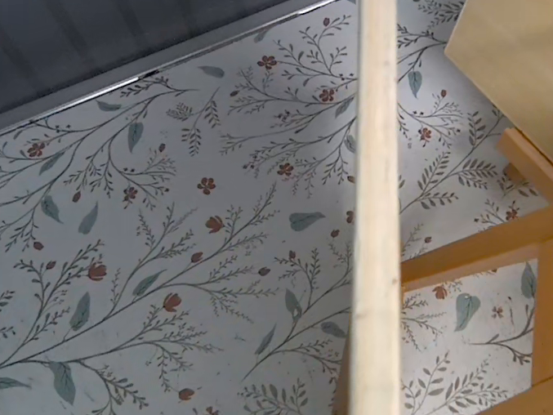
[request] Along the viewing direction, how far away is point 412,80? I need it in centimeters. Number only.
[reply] 54.5
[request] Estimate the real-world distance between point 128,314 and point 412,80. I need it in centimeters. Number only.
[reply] 33.5
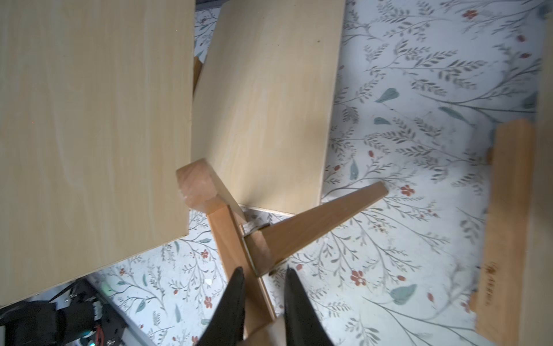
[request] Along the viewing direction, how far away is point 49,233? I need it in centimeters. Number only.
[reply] 16.6
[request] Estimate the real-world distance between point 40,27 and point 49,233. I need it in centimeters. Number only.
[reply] 14.9
